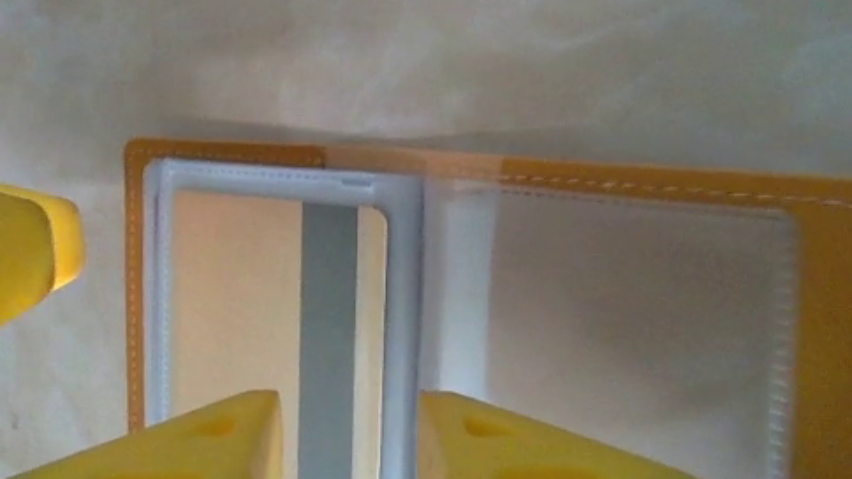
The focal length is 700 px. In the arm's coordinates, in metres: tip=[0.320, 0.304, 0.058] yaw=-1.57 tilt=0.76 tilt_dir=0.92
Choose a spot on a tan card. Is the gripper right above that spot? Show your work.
Tan card: pixel (224, 333)
Spot straight below the gripper: (493, 349)
Gap right in the picture ~ -0.060 m
Gap up in the picture ~ -0.004 m
Picture right, in the arm's axes = (cos(yaw), sin(yaw)) = (cos(-1.57), sin(-1.57)) = (0.001, -1.000)
Picture up, in the arm's axes = (-sin(yaw), cos(yaw)) = (1.000, 0.001)
Move = gap right * picture right + gap up * picture up = -0.060 * (0.001, -1.000) + (-0.004) * (1.000, 0.001) = (-0.004, 0.060) m
Goal = tip + move = (0.320, 0.304) + (-0.004, 0.060) = (0.316, 0.364) m
Distance to move = sqrt((-0.004)**2 + 0.060**2) = 0.060 m
Lined up (within 0.02 m)? 0.060 >= 0.02, so no
